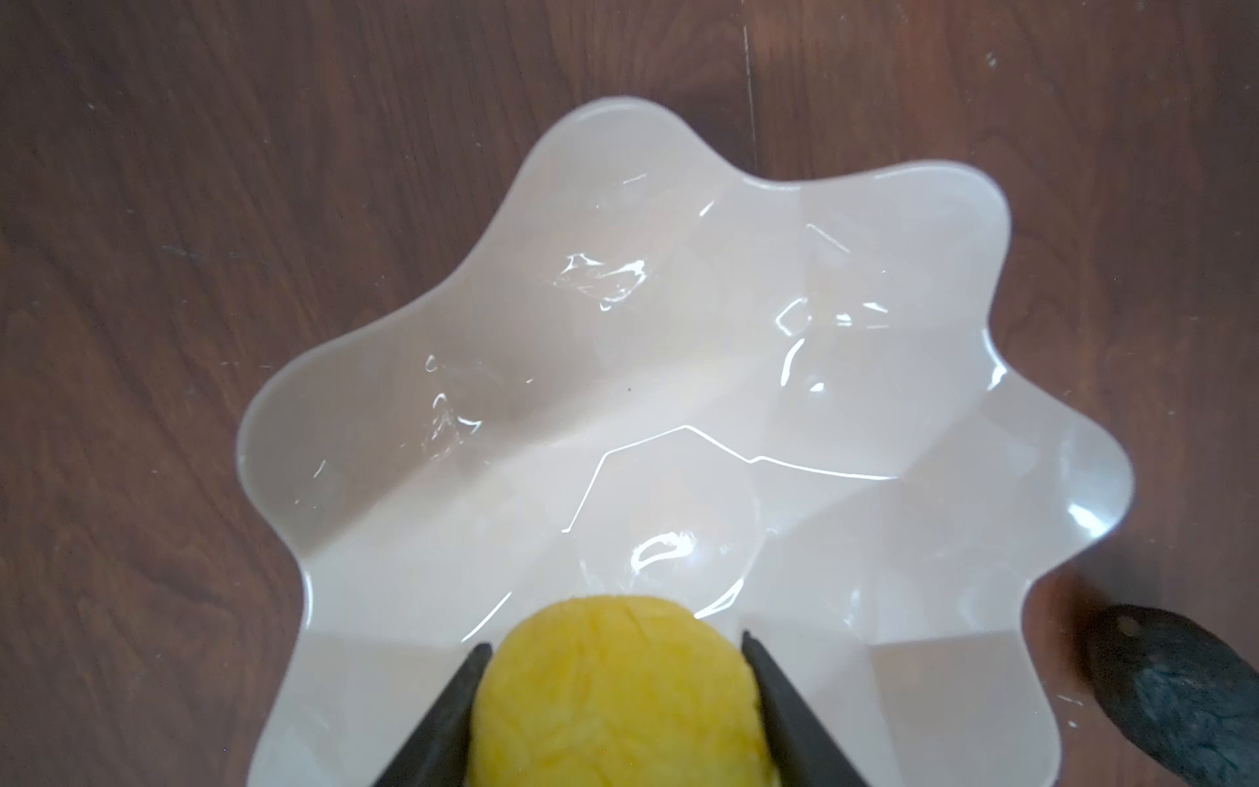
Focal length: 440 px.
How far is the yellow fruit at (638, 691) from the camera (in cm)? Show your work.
True span ≈ 4.2 cm
Opposite edges: (478, 691), (757, 691)
Span in pixels = 757 - 478 = 279 px
Depth = focal length · true span / span in pixels = 440 · 4.2 / 279 = 6.6 cm
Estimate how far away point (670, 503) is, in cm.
17.1
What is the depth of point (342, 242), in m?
0.149
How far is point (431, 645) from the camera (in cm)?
15.6
